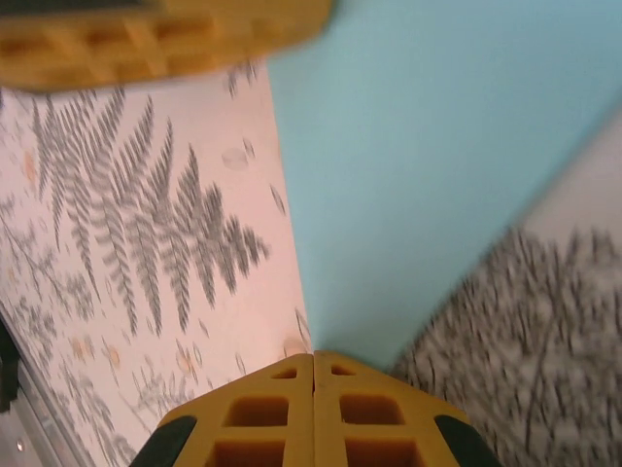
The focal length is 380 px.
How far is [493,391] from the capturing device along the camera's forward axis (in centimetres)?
7.0

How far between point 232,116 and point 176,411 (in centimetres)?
7.0

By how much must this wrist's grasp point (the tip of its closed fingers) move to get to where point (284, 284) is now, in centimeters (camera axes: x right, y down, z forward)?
(-0.8, -2.1, 0.5)

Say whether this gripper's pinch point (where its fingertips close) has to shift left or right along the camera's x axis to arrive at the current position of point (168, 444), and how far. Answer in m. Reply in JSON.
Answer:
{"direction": "left", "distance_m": 0.022}

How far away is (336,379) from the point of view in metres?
0.076

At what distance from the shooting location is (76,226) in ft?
0.568

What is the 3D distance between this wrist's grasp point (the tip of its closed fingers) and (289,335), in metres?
0.012

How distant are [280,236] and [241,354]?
0.042 metres

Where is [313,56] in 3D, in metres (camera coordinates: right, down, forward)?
(0.000, -0.038, 0.082)

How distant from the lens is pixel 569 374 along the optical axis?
0.062 metres

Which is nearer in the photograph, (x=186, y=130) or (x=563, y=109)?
(x=563, y=109)

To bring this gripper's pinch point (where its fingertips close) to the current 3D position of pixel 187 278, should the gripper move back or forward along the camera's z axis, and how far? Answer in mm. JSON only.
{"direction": "forward", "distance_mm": 32}

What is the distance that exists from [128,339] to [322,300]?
10.8 centimetres

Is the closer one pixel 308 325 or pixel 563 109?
pixel 563 109

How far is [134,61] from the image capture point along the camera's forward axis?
7.0cm

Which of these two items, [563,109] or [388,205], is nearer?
[563,109]

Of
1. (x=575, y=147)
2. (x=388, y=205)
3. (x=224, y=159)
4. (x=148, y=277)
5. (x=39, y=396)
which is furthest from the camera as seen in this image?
(x=39, y=396)

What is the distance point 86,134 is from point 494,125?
0.150 meters

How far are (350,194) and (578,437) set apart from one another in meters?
0.059

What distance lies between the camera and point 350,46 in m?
0.076

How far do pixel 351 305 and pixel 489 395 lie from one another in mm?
32

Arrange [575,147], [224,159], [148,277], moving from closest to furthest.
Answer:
[575,147], [224,159], [148,277]

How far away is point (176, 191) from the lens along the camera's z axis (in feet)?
0.395

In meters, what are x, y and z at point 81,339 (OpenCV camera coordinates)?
(-0.118, 0.054, 0.193)

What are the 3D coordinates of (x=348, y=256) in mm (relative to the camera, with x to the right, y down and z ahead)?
(8, 5, 85)

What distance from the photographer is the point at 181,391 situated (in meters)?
0.141

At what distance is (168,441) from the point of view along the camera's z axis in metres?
0.058
